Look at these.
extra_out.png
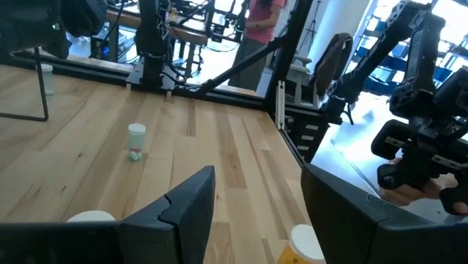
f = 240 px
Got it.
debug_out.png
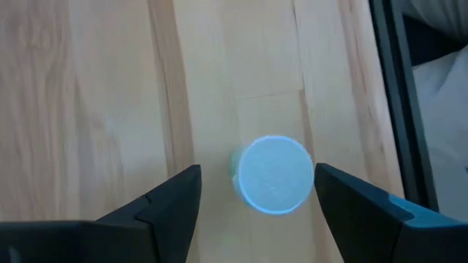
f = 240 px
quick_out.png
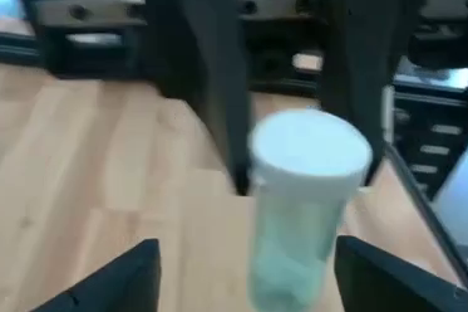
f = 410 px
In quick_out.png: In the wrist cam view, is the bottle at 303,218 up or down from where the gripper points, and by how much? Up by 1.7 cm
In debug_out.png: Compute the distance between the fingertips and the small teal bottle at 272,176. Approximately 3.5 cm
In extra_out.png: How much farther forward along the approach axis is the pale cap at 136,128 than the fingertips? Approximately 26.3 cm
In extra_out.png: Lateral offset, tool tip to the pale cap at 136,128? Left by 17.1 cm
